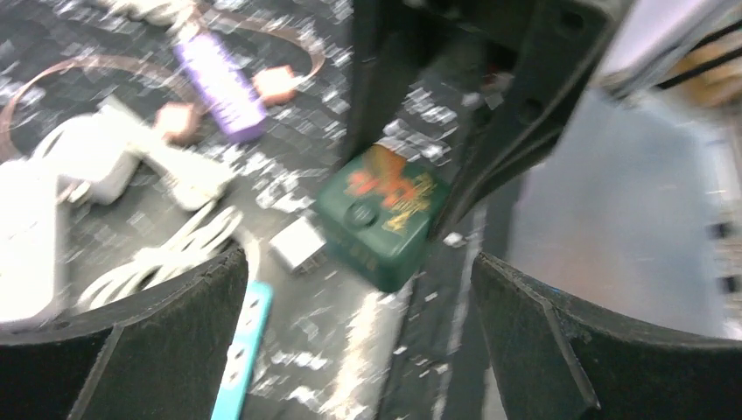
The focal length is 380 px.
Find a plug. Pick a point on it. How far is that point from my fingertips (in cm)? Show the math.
Where the fingertips would meet: at (358, 258), depth ≈ 14.9 cm
Plug: at (98, 162), depth ≈ 37.5 cm
Ahead = object depth − fingertip depth = 37.5 − 14.9 = 22.6 cm
Right of the fingertips ≈ -26.4 cm
Down from the fingertips ≈ -6.9 cm
Distance = √(ahead² + right² + down²) = √(22.6² + (-26.4)² + (-6.9)²) = 35.4 cm
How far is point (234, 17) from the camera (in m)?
0.58
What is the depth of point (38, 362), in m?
0.06
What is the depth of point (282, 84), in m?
0.52
